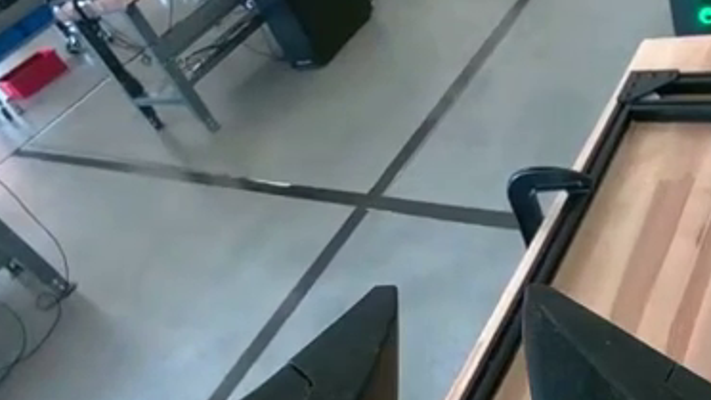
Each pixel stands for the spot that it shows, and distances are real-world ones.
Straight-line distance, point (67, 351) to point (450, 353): 1.67 meters.
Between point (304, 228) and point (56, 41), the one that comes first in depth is point (304, 228).
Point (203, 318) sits 2.34 meters from the camera.
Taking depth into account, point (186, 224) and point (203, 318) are 0.72 meters apart.
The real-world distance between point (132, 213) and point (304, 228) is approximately 1.22 meters.
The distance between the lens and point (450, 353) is 1.69 meters.
